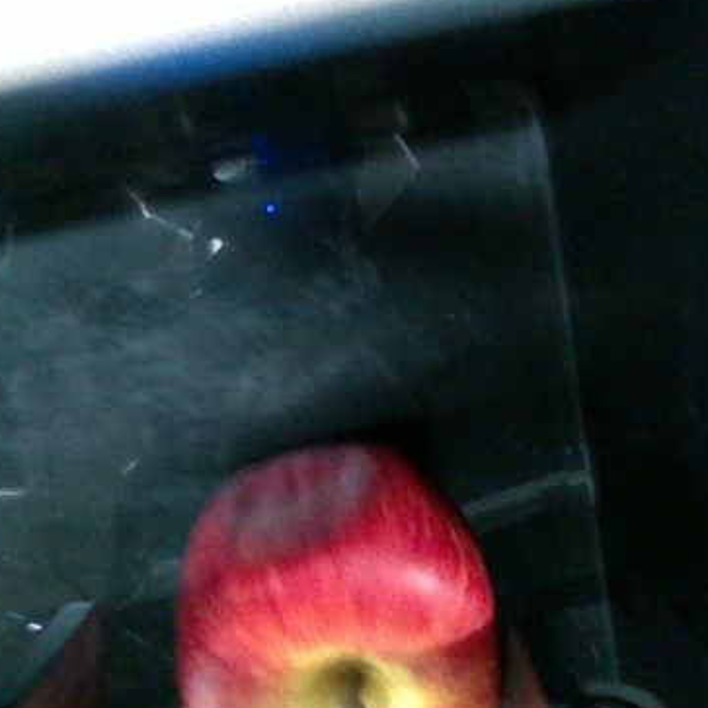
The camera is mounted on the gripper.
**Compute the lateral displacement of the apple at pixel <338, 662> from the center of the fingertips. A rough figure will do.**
right by 8 millimeters

